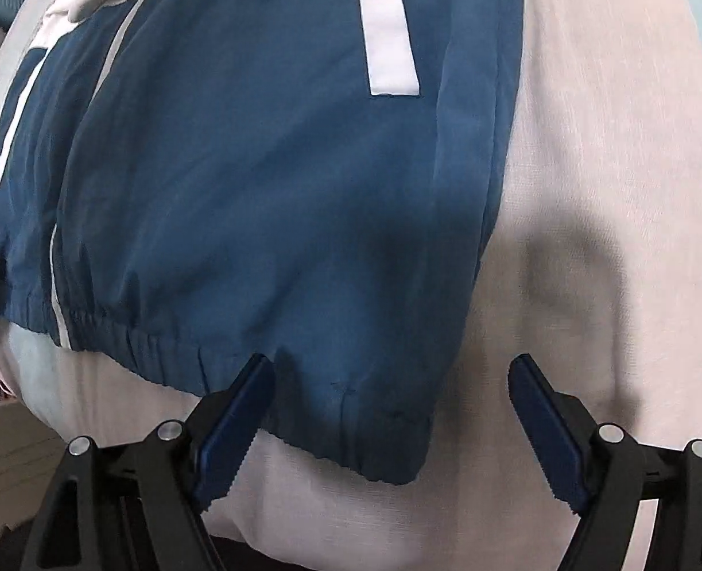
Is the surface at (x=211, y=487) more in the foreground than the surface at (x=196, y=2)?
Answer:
yes
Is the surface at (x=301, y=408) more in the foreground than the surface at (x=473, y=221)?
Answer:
no
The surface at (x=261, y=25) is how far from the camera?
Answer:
Estimated at 13.6 cm.
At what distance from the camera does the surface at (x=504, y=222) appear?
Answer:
That's 12.2 cm.
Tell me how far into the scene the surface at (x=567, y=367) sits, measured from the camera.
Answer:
It's roughly 11.9 cm from the lens.
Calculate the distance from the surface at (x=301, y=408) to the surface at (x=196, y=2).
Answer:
Roughly 23.3 cm.
